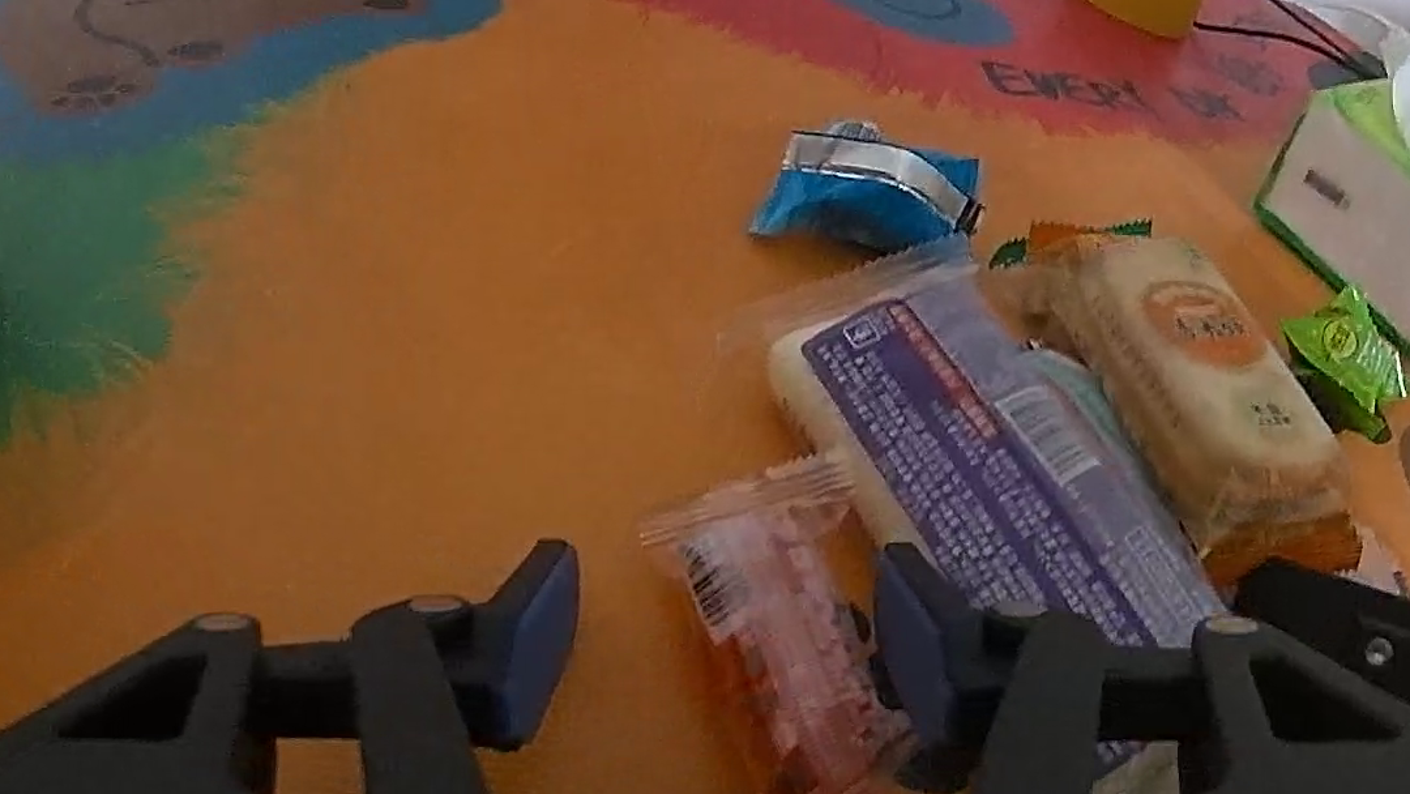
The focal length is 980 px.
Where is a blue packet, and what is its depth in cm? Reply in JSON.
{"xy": [862, 201], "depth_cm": 25.0}
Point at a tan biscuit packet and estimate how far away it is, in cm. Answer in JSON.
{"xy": [1208, 378], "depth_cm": 18.3}
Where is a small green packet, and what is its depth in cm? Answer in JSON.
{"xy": [1345, 358], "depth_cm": 24.7}
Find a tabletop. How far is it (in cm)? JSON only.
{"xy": [426, 299], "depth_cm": 21.7}
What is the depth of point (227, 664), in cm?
8.3
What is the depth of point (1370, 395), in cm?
24.3
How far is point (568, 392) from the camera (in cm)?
20.5
